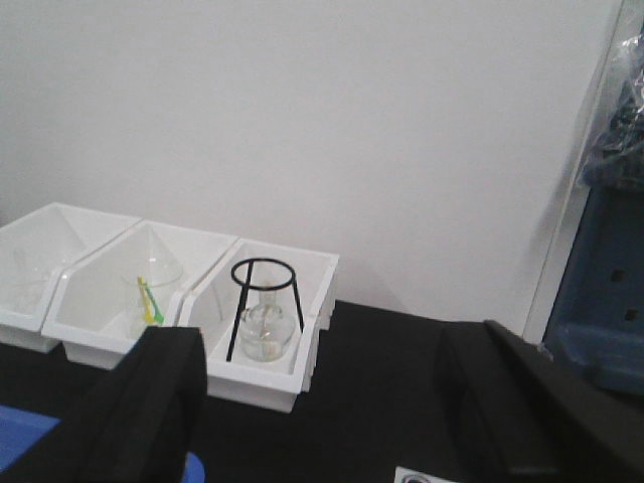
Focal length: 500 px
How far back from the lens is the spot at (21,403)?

552 mm

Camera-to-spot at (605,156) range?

572 mm

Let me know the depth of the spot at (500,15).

610 mm

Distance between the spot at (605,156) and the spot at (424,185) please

226 mm

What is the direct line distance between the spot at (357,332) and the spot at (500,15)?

462 mm

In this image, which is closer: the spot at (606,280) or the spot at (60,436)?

the spot at (60,436)

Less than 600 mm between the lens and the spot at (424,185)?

no

